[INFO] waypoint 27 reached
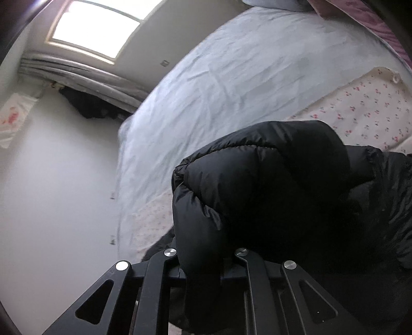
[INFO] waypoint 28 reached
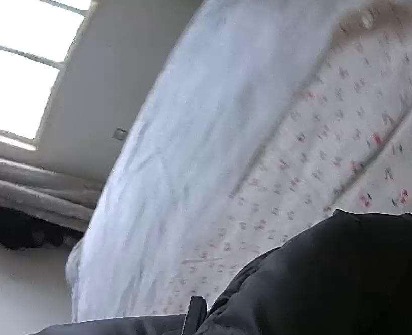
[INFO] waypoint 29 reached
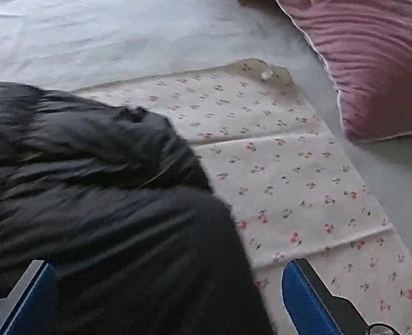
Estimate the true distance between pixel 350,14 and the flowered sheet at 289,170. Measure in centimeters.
39 cm
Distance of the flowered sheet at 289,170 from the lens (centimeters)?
48 cm
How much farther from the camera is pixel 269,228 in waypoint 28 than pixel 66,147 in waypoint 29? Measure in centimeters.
17 cm
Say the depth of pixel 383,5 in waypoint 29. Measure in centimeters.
61 cm
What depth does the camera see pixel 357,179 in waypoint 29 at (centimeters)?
48 cm
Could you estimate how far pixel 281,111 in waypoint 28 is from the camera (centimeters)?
49 cm
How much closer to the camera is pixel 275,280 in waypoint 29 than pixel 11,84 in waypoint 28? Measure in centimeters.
165 cm
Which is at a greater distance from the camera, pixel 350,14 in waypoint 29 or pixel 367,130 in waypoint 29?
pixel 350,14 in waypoint 29
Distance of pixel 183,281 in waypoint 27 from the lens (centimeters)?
7 cm
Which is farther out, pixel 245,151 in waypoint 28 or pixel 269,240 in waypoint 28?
pixel 245,151 in waypoint 28
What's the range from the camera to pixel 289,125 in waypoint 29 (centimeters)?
54 cm
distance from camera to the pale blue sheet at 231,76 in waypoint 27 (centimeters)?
48 cm
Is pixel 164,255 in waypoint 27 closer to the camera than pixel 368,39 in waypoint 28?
yep
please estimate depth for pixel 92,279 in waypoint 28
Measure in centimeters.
115 cm
